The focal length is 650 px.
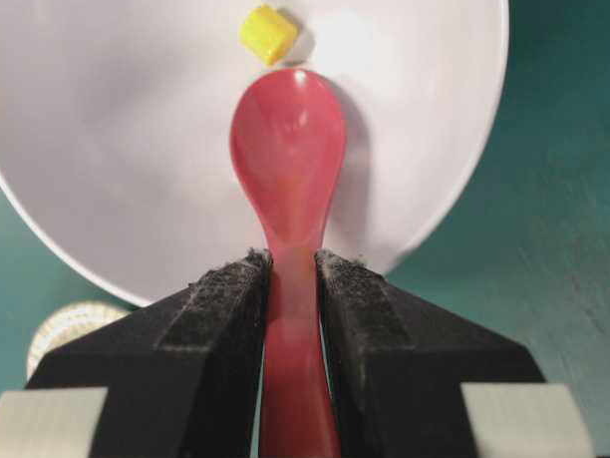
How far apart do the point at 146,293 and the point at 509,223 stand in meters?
0.13

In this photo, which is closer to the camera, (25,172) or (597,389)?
(25,172)

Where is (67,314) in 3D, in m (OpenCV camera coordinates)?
(-0.089, 0.032, 0.241)

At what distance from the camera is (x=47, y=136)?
0.665 ft

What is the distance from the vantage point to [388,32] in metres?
0.21

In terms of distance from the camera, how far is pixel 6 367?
0.923ft

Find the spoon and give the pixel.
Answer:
(290, 153)

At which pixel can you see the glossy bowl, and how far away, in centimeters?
[111,142], 21.9 centimeters

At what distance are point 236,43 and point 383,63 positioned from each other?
5.3 cm

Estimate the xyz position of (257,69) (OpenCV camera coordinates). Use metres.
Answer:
(-0.017, -0.056, 0.228)

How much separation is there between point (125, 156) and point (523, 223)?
141mm

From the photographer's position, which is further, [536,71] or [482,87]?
[536,71]

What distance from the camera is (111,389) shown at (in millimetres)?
79

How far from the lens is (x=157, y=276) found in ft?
0.65

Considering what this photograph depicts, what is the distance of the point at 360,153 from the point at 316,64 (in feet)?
0.12

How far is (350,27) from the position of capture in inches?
8.64

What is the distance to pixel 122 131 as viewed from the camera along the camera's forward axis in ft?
0.73

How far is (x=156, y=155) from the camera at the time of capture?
22.6 cm
